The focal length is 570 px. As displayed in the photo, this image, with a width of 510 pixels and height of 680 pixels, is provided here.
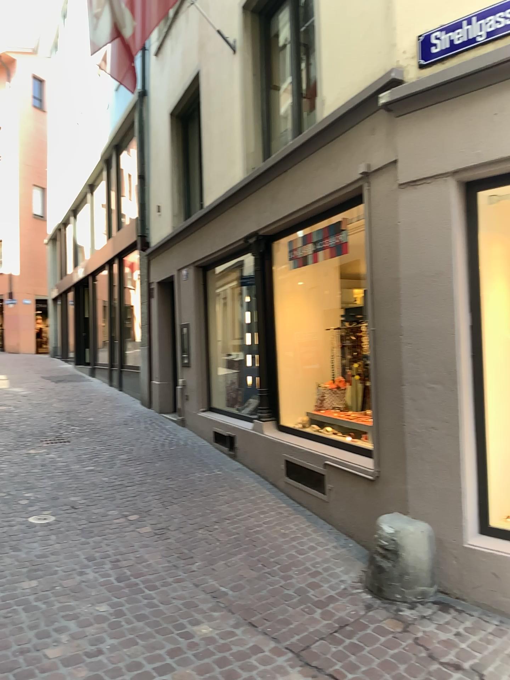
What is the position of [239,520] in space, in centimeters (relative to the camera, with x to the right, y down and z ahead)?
(-14, 155, 481)

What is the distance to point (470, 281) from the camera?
3.46 meters

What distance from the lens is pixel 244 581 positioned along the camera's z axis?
3734 millimetres

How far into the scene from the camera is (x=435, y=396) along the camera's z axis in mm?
3596

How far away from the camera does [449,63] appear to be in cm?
342

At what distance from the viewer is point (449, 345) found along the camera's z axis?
139 inches

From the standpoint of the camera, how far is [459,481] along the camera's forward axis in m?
3.49

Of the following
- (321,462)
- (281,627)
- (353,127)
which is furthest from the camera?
(321,462)

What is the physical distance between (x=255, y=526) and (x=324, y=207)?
2750mm

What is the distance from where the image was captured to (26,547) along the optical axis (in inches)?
165

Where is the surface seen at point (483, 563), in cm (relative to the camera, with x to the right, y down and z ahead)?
(136, 134, 338)

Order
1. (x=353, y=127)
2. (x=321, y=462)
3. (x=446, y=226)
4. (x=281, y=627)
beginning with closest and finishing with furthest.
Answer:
1. (x=281, y=627)
2. (x=446, y=226)
3. (x=353, y=127)
4. (x=321, y=462)

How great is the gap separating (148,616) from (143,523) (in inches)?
58.6

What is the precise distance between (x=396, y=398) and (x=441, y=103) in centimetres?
191

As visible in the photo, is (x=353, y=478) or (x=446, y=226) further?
(x=353, y=478)

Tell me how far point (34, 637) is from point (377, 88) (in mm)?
3893

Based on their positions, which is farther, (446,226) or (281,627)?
(446,226)

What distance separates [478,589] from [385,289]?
6.44 ft

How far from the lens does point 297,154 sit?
493 cm

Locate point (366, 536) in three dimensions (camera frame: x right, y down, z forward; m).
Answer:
(0.80, 1.44, 4.12)

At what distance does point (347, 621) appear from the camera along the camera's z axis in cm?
327

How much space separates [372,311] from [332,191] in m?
1.12

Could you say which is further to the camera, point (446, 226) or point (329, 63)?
point (329, 63)
